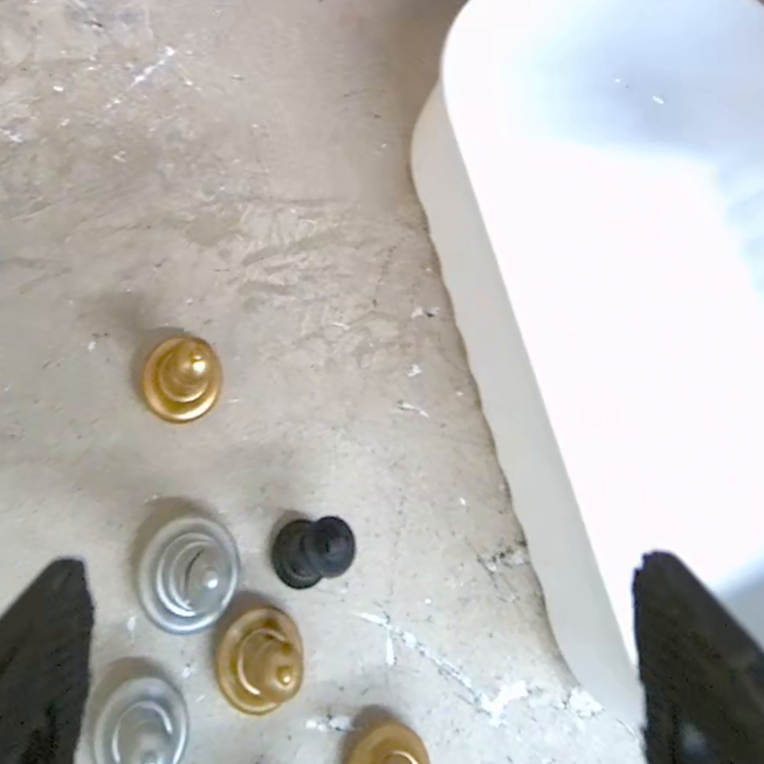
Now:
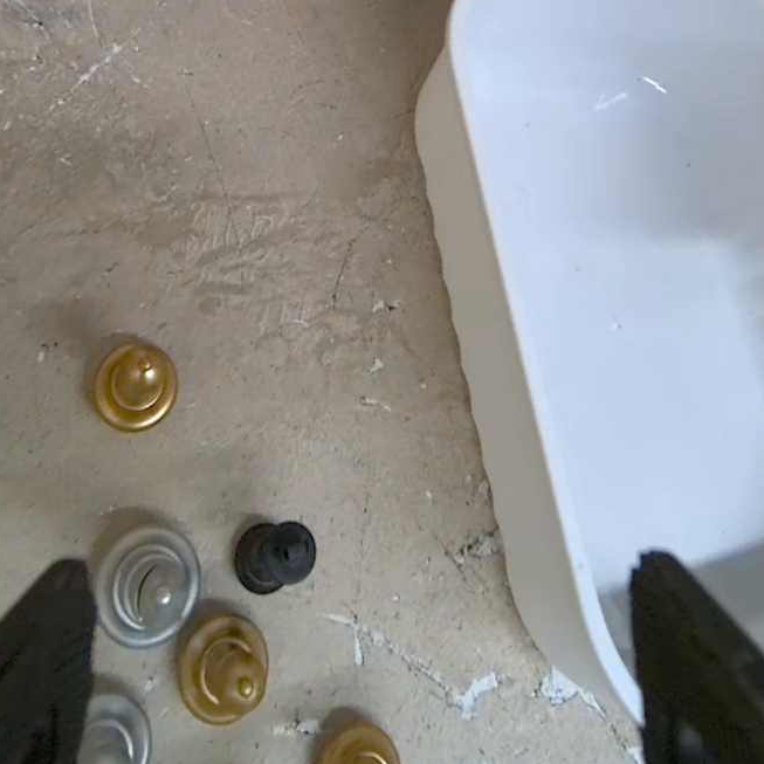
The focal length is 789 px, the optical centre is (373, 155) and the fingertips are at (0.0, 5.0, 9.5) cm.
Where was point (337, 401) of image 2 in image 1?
[375, 404]
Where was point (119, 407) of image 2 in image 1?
[166, 398]
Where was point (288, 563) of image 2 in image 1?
[328, 556]
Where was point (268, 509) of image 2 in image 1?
[305, 506]
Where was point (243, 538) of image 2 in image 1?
[282, 532]
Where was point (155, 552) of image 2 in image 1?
[199, 540]
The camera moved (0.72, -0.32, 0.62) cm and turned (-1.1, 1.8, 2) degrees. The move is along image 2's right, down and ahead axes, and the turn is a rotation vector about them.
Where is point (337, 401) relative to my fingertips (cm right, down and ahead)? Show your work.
Same point in image 1: (375, 404)
Lens distortion: small
Without the rotation = (375, 404) rotated by (1.1, -1.8, -2) degrees = (359, 388)
Disparity in x = 359 - 337 = 22 px
Pixels from centre = 359 - 373 = -14 px
Depth = (focal length * move right - pixels from centre * move ahead) / disparity = (789 * 0.72 - (-14) * 0.62) / 22 = (568.08 - (-8.68)) / 22 = 576.76 / 22 = 26.2 cm
Right of the camera ≈ -1.2 cm
Down from the camera ≈ 7.7 cm
Offset = (right, down, depth) - fingertips = (-1.2, 7.7, 26.2) - (0.0, 5.0, 9.5) = (-1.2, 2.7, 16.7) cm
Would the fingertips close on that exact spot? no
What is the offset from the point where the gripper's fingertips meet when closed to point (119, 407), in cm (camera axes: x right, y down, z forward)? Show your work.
Same point in image 1: (166, 398)
Lens distortion: small
Without the rotation = (166, 398) rotated by (1.1, -1.8, -2) degrees = (149, 391)
Disparity in x = 149 - 119 = 30 px
Pixels from centre = 149 - 373 = -224 px
Depth = (focal length * move right - pixels from centre * move ahead) / disparity = (789 * 0.72 - (-224) * 0.62) / 30 = (568.08 - (-138.88)) / 30 = 706.96 / 30 = 23.6 cm
Right of the camera ≈ -7.6 cm
Down from the camera ≈ 7.1 cm
Offset = (right, down, depth) - fingertips = (-7.6, 7.1, 23.6) - (0.0, 5.0, 9.5) = (-7.6, 2.1, 14.1) cm
Would the fingertips close on that exact spot? no
